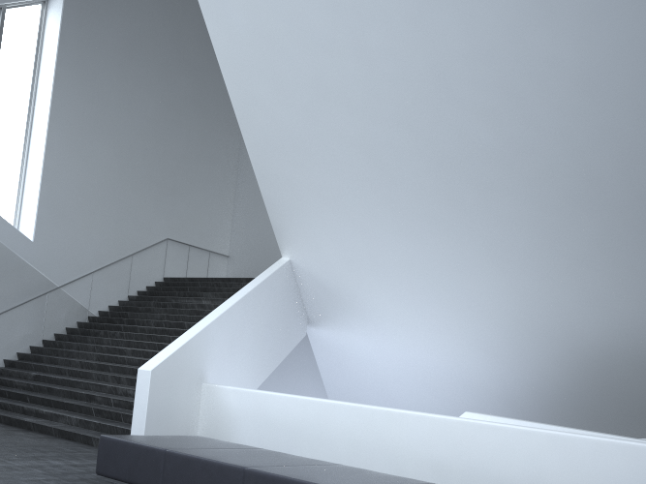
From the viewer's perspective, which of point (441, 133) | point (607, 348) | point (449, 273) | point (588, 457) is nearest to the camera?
point (588, 457)

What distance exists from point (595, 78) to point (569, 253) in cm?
303

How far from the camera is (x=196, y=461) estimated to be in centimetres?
829

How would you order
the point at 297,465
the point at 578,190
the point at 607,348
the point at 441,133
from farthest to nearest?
1. the point at 607,348
2. the point at 441,133
3. the point at 578,190
4. the point at 297,465

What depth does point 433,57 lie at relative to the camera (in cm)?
1124

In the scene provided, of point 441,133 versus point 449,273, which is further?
point 449,273

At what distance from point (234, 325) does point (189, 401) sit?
2069mm

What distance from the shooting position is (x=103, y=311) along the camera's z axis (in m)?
21.1

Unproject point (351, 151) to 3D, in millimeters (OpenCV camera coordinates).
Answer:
(441, -1445, 13856)

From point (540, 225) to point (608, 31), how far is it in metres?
3.42

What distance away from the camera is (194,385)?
13689 mm

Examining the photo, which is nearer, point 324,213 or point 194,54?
point 324,213

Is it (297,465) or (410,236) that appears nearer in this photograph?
(297,465)

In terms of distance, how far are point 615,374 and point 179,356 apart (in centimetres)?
666

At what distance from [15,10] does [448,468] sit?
48.0 ft

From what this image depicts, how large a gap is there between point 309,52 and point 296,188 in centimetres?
348

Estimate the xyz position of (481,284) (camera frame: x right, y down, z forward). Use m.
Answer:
(2.54, 0.68, 14.03)

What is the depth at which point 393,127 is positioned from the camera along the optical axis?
12.7 meters

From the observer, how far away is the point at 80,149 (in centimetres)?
2056

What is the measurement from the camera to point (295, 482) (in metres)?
7.45

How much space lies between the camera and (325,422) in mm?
12185

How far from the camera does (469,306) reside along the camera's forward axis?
14.7 metres

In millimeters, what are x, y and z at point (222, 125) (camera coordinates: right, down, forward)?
(-3111, -3595, 26435)
